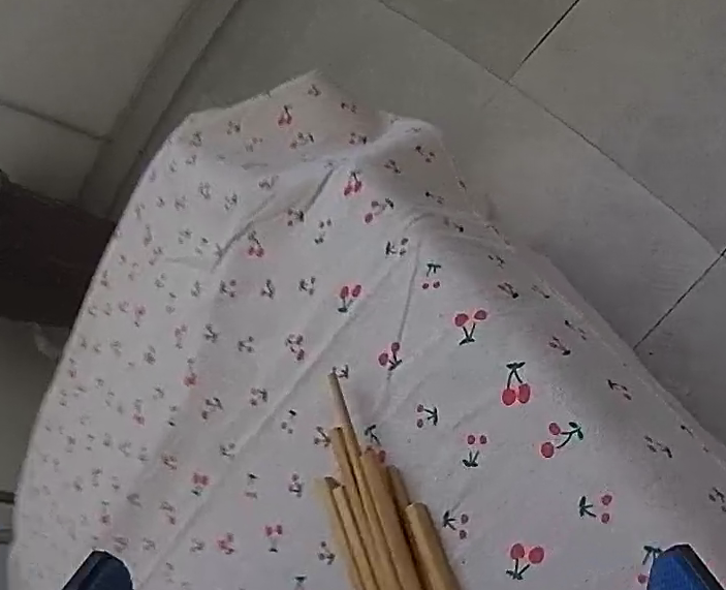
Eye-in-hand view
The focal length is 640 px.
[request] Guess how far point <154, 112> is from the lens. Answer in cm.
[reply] 115.4 cm.
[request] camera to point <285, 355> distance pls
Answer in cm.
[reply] 33.3 cm.
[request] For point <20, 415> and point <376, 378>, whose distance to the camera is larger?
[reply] Point <20, 415>.
